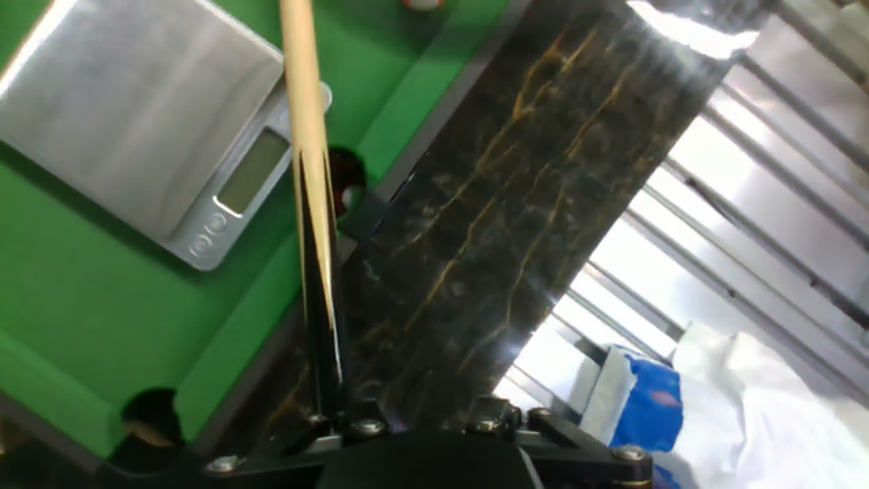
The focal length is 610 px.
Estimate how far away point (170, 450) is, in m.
0.292
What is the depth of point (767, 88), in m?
0.379
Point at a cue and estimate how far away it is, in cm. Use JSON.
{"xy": [315, 204], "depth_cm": 27.1}
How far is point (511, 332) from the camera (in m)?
0.368
